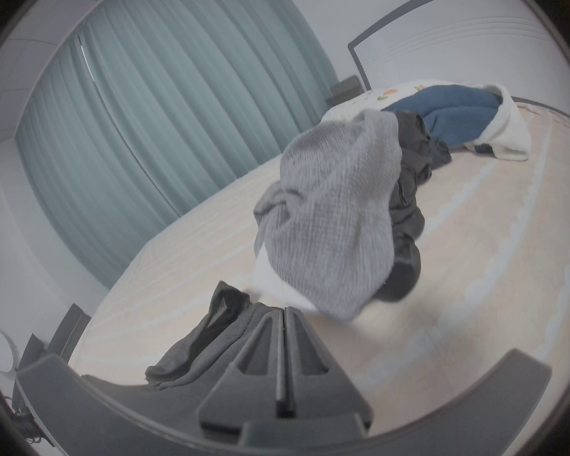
Prompt: Estimate the distance from the camera to the surface at (372, 154). I need it in millimeters. Tell me briefly.
Response: 105 mm, roughly.

Prompt: Which has the lower depth value, the surface at (202, 123) or the surface at (173, 194)? Tell me briefly.
Response: The surface at (202, 123), it seems.

Prompt: How far off is the surface at (289, 97) from whoever took this picture? I need it in millimeters. Tell me briefly.
Response: 1052 mm from the camera.

Prompt: Can you tell how far the surface at (301, 182) is from the camera? I need it in millimeters. Answer in a sentence.
Response: The depth is 126 mm.

Prompt: hey which is further back, the surface at (299, 285) or the surface at (274, 147)
Answer in a sentence.
Response: The more distant is the surface at (274, 147).

